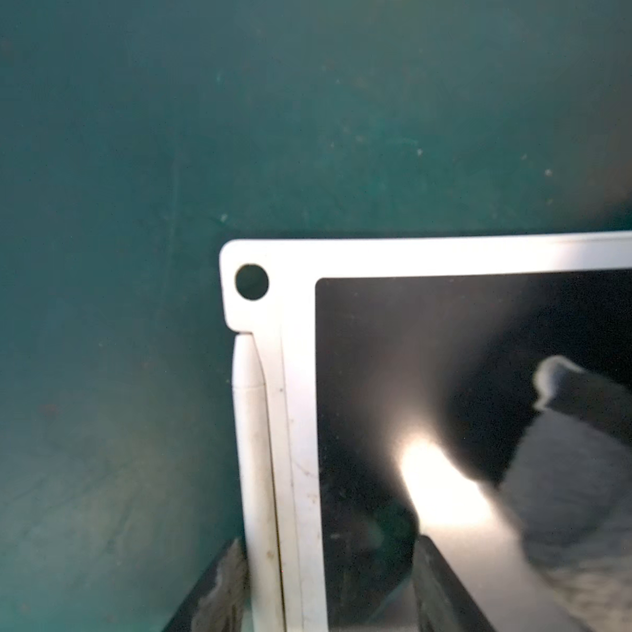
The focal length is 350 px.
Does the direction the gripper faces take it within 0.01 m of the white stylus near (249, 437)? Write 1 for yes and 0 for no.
0

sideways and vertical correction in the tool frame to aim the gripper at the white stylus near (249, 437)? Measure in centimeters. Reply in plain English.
The sideways and vertical offset from the gripper's axis to the white stylus near (249, 437) is 2.0 cm to the left and 2.7 cm up.

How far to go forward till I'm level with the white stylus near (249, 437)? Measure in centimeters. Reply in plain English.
Depth-wise, along the approach, the white stylus near (249, 437) lies in front of the fingers by 0.9 cm.

